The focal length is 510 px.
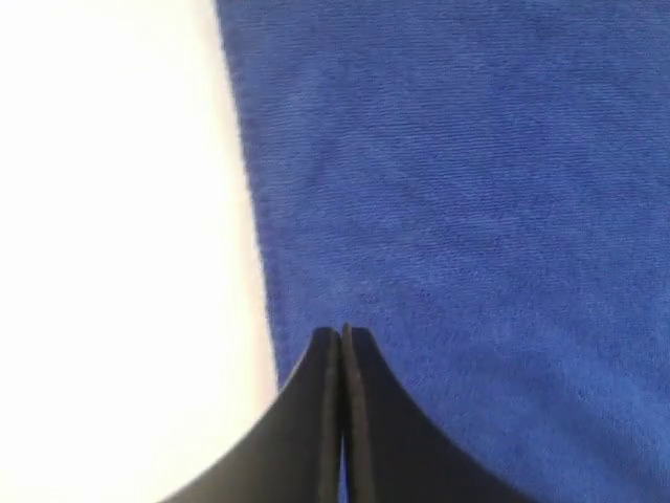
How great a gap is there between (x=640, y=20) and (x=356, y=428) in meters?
0.189

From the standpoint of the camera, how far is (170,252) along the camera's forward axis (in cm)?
17.7

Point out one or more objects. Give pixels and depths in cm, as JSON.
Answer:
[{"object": "towel", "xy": [471, 210], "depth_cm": 18.3}]

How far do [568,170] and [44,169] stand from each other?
181 millimetres

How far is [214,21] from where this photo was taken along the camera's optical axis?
6.92 inches

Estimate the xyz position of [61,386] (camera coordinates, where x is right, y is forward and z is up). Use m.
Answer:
(-0.091, 0.174, -0.053)

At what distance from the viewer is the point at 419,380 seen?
18.3cm

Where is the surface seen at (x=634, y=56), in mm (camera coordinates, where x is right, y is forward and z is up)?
(110, 190, 63)

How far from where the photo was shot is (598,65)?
0.618 ft

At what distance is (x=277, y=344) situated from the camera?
181mm

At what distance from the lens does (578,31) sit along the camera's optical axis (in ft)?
0.614

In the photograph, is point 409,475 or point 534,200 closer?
point 409,475

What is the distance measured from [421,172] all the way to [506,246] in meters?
0.042

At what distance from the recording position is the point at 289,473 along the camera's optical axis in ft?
0.212

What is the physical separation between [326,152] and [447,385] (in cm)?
9.3

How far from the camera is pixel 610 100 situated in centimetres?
18.9

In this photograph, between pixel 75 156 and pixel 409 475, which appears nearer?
pixel 409 475
